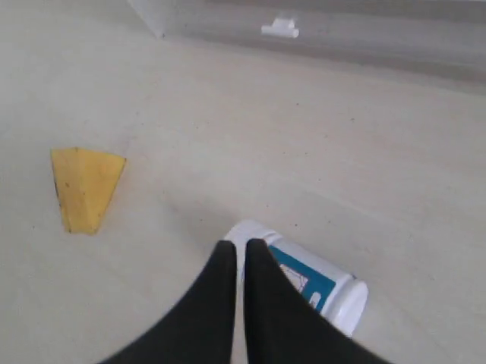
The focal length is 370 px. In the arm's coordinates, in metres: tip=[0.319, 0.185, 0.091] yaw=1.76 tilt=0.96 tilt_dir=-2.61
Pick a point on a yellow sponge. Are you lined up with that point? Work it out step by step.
Yellow sponge: pixel (86, 174)
Where the gripper would land, going straight down: (315, 311)
Gap right in the picture ≈ -0.163 m
Gap up in the picture ≈ 0.106 m
Picture right, in the arm's axes = (cos(yaw), sin(yaw)) = (cos(1.76), sin(1.76)) = (-0.188, 0.982)
Picture up, in the arm's axes = (-sin(yaw), cos(yaw)) = (-0.982, -0.188)
Move = gap right · picture right + gap up · picture up = -0.163 · (-0.188, 0.982) + 0.106 · (-0.982, -0.188) = (-0.073, -0.180) m
New position = tip + move = (0.319, 0.185) + (-0.073, -0.180) = (0.246, 0.005) m
Distance to move = √((-0.073)² + (-0.180)²) = 0.194 m
Lined up (within 0.02 m)? 0.194 ≥ 0.02, so no
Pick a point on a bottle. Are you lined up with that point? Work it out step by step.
Bottle: pixel (332, 291)
Where the gripper would land, going straight down: (315, 311)
Gap right in the picture ≈ 0.017 m
Gap up in the picture ≈ 0.002 m
Picture right, in the arm's axes = (cos(yaw), sin(yaw)) = (cos(1.76), sin(1.76)) = (-0.188, 0.982)
Picture up, in the arm's axes = (-sin(yaw), cos(yaw)) = (-0.982, -0.188)
Move = gap right · picture right + gap up · picture up = 0.017 · (-0.188, 0.982) + 0.002 · (-0.982, -0.188) = (-0.005, 0.016) m
New position = tip + move = (0.319, 0.185) + (-0.005, 0.016) = (0.314, 0.201) m
Distance to move = √((-0.005)² + 0.016²) = 0.017 m
Lined up (within 0.02 m)? 0.017 < 0.02, so yes
